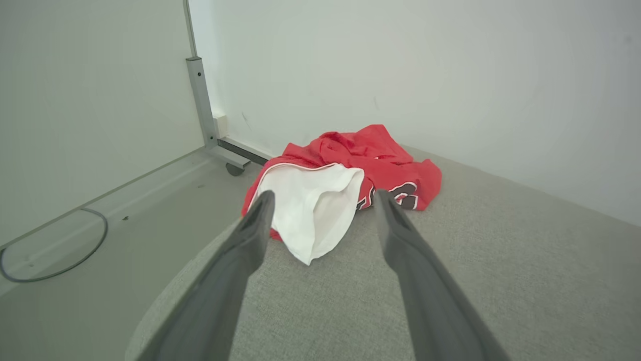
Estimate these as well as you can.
Seen from the camera, of the point at <93, 157> and the point at <418, 289> the further one is the point at <93, 157>.
In camera coordinates, the point at <442, 309> has a depth of 2.4 in.
In camera coordinates, the point at <545, 107> has a depth of 17.7 in.
The point at <62, 157> lies at roughly 21.2 in from the camera.
The distance from the point at <545, 107> to the point at <93, 157> is 40.3 in.
Seen from the camera, of the point at <342, 193> and the point at <428, 102> the further one is the point at <428, 102>.
